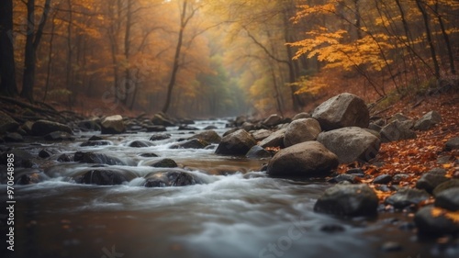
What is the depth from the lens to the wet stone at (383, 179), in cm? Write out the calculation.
Edges: (374, 179), (392, 178)
Actual size across the line of sight ≈ 31.1 cm
Size in pixels = sqrt((392 - 374)^2 + (179 - 178)^2) = 18 px
Focal length ≈ 310 px
Distance from the camera = focal length * actual size / size in pixels = 310 * 31.1 / 18 = 535.6 cm
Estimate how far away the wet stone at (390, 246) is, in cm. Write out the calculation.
Edges: (380, 247), (402, 247)
Actual size across the line of sight ≈ 23.1 cm
Size in pixels = 402 - 380 = 22 px
Distance from the camera = focal length * actual size / size in pixels = 310 * 23.1 / 22 = 325.5 cm
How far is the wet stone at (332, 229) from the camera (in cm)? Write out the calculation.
Edges: (320, 229), (344, 228)
Actual size across the line of sight ≈ 29.5 cm
Size in pixels = sqrt((344 - 320)^2 + (229 - 228)^2) = 24 px
Distance from the camera = focal length * actual size / size in pixels = 310 * 29.5 / 24 = 381.0 cm
